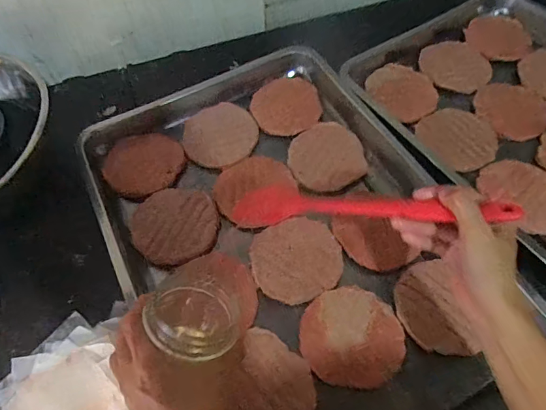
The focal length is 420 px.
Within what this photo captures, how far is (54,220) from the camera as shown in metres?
0.562

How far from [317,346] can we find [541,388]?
21.1cm

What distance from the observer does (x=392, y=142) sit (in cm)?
57.2

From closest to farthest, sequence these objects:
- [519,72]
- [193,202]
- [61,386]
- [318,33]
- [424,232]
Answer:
[424,232], [61,386], [193,202], [519,72], [318,33]

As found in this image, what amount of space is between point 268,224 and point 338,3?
0.579 m

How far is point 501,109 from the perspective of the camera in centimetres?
63.1

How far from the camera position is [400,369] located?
0.451 m

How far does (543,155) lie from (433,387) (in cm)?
36.9

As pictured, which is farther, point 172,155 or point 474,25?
point 474,25

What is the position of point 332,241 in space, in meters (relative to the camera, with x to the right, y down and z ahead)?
(0.075, 0.045, 0.530)

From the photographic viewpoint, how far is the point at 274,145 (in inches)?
24.59

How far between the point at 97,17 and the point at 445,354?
75.9 centimetres

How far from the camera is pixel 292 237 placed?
0.535 metres

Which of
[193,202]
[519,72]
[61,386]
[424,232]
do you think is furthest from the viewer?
[519,72]

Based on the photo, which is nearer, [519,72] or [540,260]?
[540,260]

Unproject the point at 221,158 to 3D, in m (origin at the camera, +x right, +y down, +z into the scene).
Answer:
(-0.074, -0.067, 0.612)

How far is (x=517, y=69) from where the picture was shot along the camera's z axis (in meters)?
0.690

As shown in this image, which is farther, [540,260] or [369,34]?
[369,34]

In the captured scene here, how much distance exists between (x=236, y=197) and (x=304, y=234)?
107 millimetres

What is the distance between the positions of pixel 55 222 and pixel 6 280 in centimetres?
9.0

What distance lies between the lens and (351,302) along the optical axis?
0.488 m

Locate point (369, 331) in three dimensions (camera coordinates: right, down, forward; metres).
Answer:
(0.107, 0.140, 0.468)

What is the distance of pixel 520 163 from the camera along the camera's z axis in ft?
1.922
